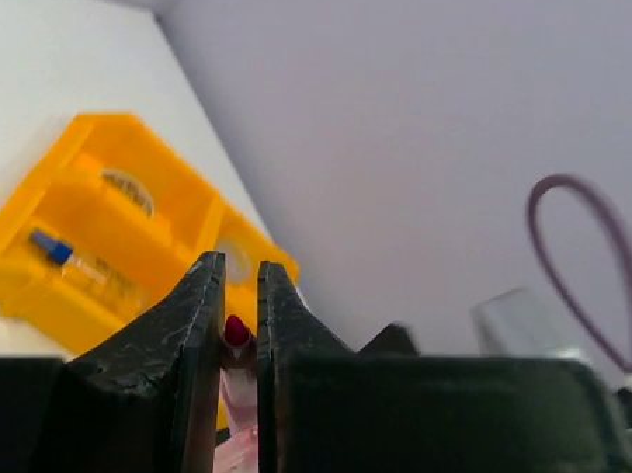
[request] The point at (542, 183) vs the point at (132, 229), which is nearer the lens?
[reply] the point at (132, 229)
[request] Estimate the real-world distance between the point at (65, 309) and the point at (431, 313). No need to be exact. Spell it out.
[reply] twenty-one inches
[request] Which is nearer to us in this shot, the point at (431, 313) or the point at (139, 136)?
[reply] the point at (139, 136)
